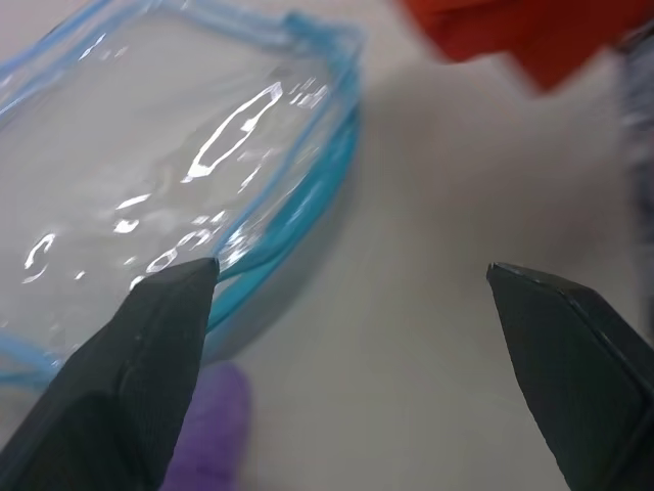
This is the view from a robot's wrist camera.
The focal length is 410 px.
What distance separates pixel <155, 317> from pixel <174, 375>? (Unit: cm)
1.2 cm

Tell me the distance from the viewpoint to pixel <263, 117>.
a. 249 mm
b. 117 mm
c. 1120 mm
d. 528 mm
a

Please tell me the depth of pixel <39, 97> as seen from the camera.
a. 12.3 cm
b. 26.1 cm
b

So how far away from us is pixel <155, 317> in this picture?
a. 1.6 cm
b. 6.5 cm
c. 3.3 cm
b

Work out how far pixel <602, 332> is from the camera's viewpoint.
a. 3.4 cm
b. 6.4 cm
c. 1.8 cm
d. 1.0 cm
b

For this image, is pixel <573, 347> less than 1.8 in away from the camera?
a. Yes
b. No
b

